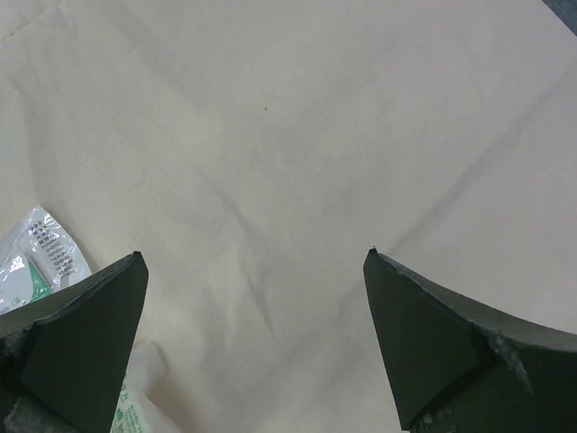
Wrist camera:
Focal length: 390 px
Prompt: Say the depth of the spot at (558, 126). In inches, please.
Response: 12.8 inches, roughly.

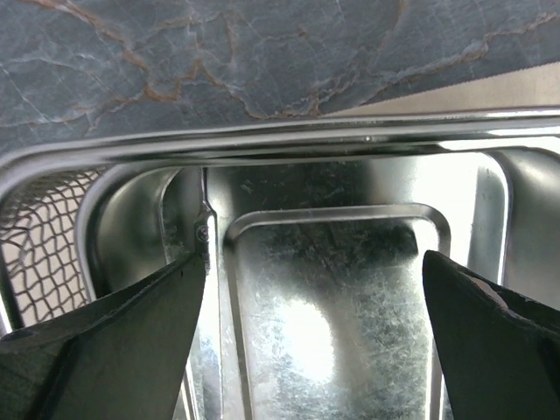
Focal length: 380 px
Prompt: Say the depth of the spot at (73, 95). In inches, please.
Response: 6.2 inches, roughly.

